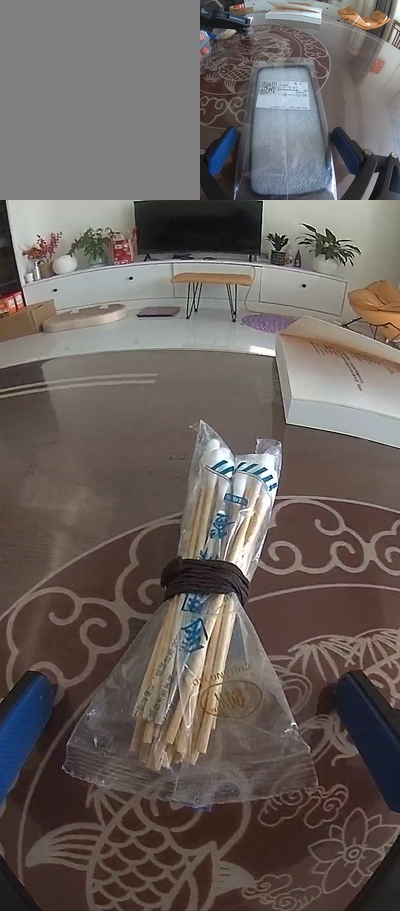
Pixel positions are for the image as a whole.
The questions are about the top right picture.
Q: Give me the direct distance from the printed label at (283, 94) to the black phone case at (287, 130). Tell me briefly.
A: approx 4.2 centimetres
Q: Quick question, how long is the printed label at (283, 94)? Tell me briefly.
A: around 5.8 centimetres
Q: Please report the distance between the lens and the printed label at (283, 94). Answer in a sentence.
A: The camera is 12.7 centimetres from the printed label at (283, 94).
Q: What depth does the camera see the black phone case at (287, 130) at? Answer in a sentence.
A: It's about 10.2 centimetres away.
